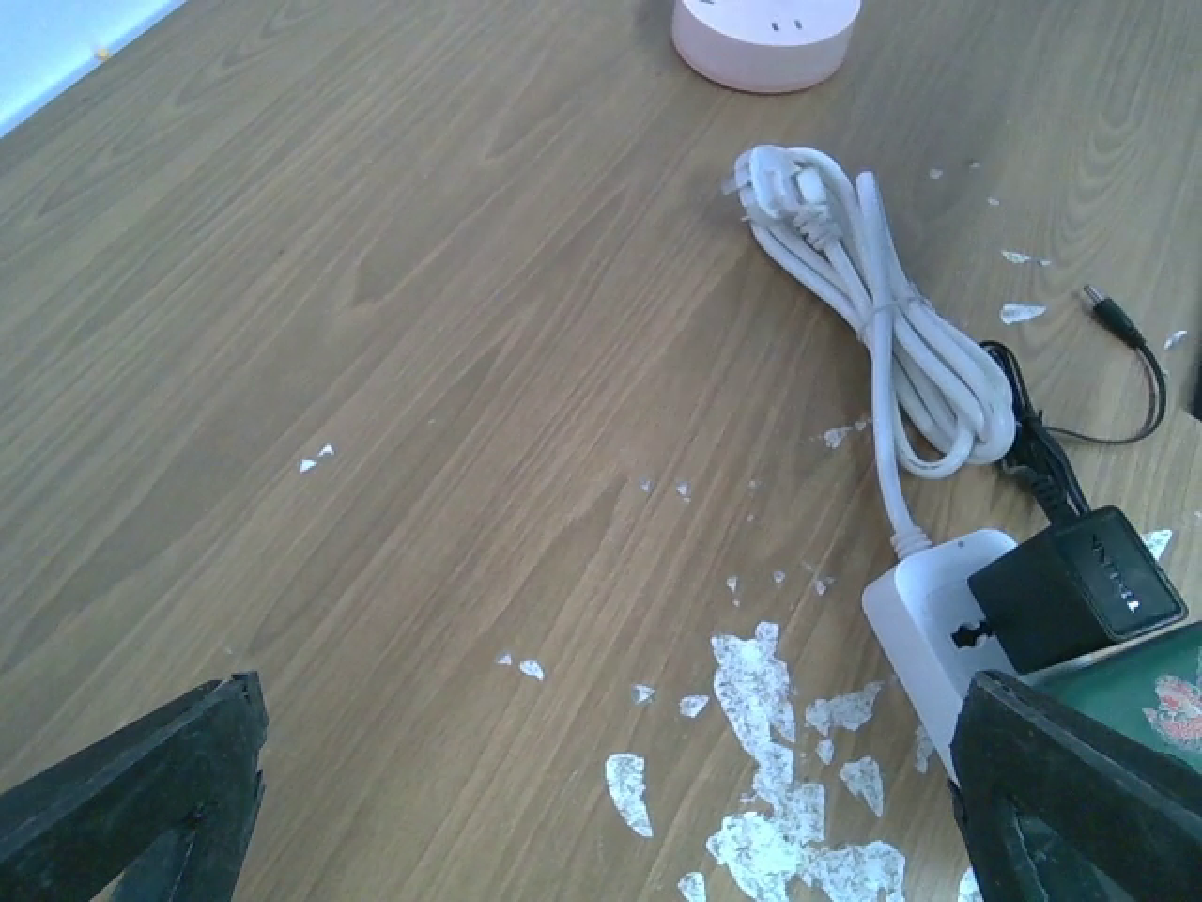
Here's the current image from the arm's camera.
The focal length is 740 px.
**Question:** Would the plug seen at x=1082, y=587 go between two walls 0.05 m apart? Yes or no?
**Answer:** yes

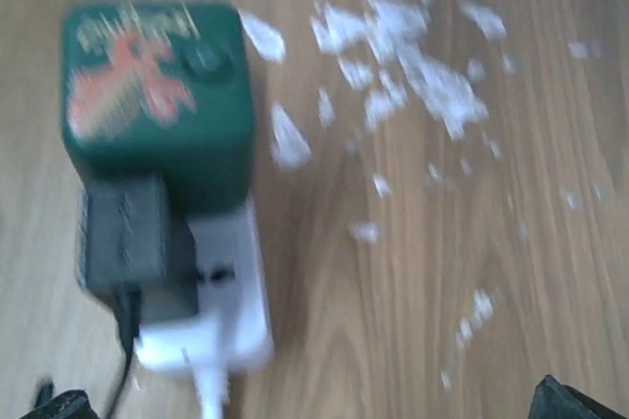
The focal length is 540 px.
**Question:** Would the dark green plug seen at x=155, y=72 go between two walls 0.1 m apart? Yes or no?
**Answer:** yes

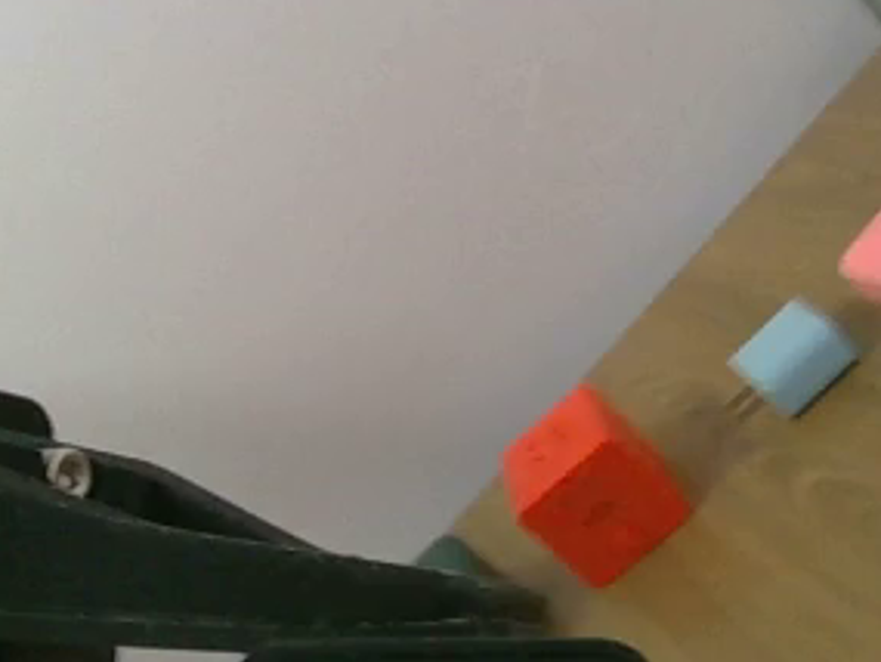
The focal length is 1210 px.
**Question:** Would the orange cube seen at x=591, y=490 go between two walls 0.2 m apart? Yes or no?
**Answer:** yes

